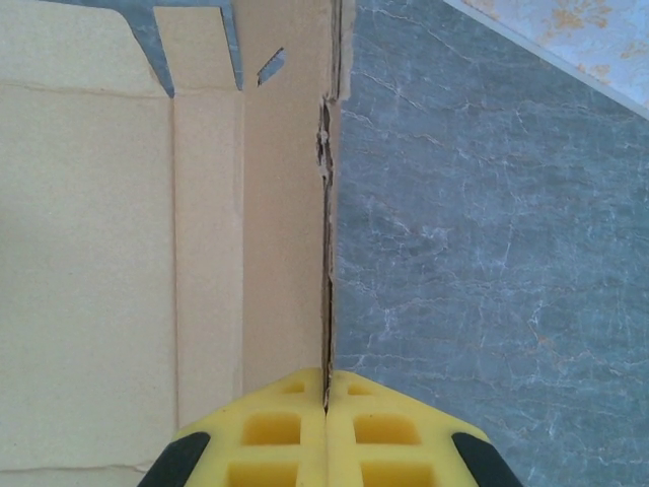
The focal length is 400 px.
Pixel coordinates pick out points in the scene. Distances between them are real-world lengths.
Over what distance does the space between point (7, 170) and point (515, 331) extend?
0.432m

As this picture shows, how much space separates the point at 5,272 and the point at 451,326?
354 mm

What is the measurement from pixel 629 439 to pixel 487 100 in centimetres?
35.0

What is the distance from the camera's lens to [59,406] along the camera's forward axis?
0.942ft

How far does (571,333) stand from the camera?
37.3 centimetres

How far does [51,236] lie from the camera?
0.286 metres

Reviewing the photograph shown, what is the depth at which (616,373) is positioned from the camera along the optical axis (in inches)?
14.87

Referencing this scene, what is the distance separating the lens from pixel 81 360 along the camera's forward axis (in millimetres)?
288

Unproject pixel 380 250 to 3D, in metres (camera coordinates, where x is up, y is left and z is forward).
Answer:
(-0.009, -0.046, 0.347)

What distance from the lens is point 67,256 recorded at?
0.287 meters

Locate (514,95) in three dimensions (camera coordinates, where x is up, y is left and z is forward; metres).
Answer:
(0.141, -0.182, 0.385)

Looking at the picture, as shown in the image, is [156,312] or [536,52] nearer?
[156,312]

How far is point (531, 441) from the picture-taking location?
35.6 cm

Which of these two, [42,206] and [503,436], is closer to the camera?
[42,206]

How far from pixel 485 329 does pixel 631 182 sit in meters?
0.222

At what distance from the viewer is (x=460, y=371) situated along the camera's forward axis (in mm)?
350

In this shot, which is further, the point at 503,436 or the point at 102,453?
the point at 503,436

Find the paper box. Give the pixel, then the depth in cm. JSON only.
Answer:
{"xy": [152, 254], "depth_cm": 29.1}
